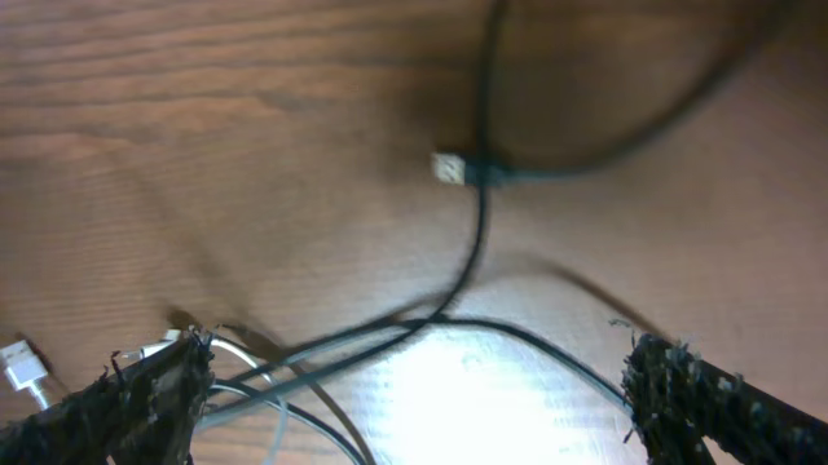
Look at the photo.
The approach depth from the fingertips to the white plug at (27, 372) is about 11.6 centimetres.
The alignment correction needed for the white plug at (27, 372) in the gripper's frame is 22.7 centimetres left and 10.8 centimetres down.
